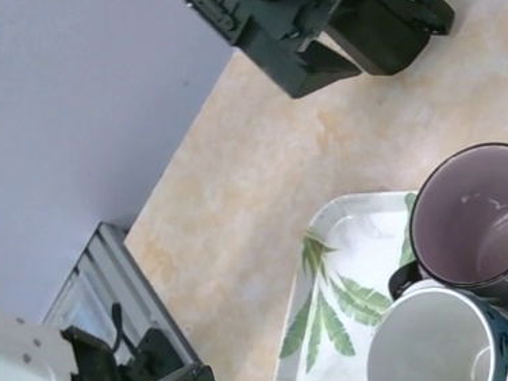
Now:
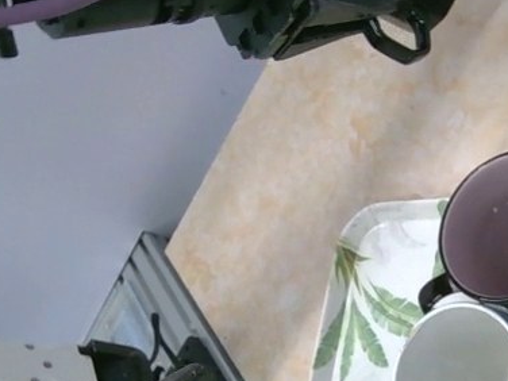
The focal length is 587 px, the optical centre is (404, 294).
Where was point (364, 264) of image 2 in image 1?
[331, 255]
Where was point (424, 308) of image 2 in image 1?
[394, 295]
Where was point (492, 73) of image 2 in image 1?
[458, 71]
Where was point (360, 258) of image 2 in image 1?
[326, 249]
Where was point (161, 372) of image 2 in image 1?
[120, 364]
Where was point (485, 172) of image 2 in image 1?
[454, 164]
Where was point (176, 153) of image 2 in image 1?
[136, 143]
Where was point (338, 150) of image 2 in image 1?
[305, 143]
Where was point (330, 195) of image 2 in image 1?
[297, 187]
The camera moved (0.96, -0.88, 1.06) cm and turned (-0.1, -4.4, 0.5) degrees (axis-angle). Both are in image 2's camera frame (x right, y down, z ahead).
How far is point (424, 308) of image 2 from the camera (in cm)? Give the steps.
Match in image 1: (394, 295)
Lens distortion: small
Corrected for the turn = (394, 295) rotated by (0.1, 4.4, -0.5) degrees = (439, 294)
Shift in x = 439 - 424 = 15 px
Pixels from centre = 439 - 404 = 35 px
Depth = (focal length × move right - pixels from centre × move ahead) / shift = (587 × 0.96 - 35 × 1.06) / 15 = (563.52 - 37.1) / 15 = 526.42 / 15 = 35.1 cm
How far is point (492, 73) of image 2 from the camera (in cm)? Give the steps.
Match in image 1: (458, 71)
Lens distortion: small
Corrected for the turn = (458, 71) rotated by (0.1, 4.4, -0.5) degrees = (502, 67)
Shift in x = 502 - 492 = 10 px
Pixels from centre = 502 - 404 = 98 px
Depth = (focal length × move right - pixels from centre × move ahead) / shift = (587 × 0.96 - 98 × 1.06) / 10 = (563.52 - 103.88) / 10 = 459.64 / 10 = 46.0 cm
